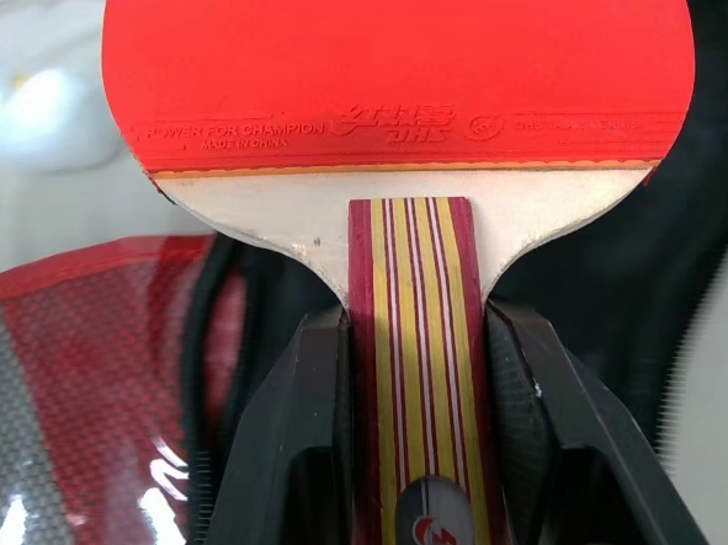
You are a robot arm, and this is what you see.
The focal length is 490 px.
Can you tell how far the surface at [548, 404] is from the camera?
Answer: 62 mm
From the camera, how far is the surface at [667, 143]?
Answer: 106 mm
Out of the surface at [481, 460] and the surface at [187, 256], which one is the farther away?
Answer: the surface at [187, 256]
